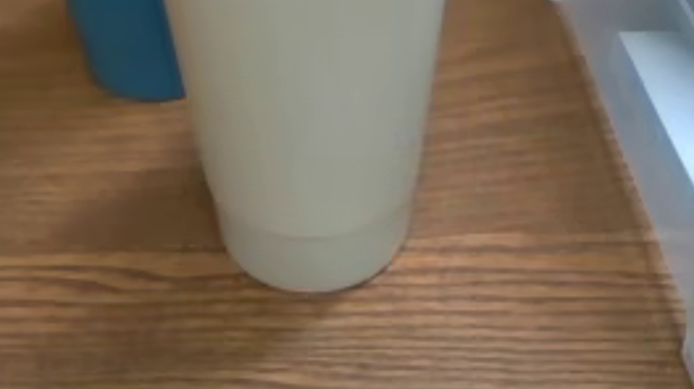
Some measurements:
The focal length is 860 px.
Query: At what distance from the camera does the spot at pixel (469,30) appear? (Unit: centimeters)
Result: Roughly 40.2cm.
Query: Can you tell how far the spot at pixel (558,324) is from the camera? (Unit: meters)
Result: I'd say 0.285m.
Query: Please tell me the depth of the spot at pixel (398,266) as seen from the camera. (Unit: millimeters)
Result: 303mm.
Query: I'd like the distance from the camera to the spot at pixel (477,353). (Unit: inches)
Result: About 11.0in.
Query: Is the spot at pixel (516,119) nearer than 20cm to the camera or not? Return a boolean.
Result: false
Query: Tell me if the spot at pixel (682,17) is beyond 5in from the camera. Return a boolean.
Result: true
